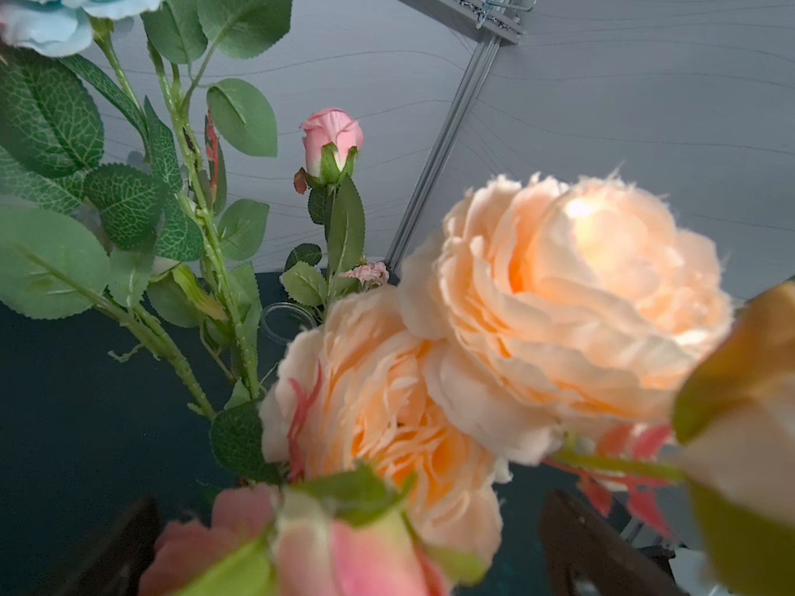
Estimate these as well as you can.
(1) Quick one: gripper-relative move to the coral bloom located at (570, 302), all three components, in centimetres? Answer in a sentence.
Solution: Move 5.1 cm right, 4.6 cm up and 1.8 cm forward.
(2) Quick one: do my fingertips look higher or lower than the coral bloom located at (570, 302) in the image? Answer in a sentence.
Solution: The fingertips are lower in the image.
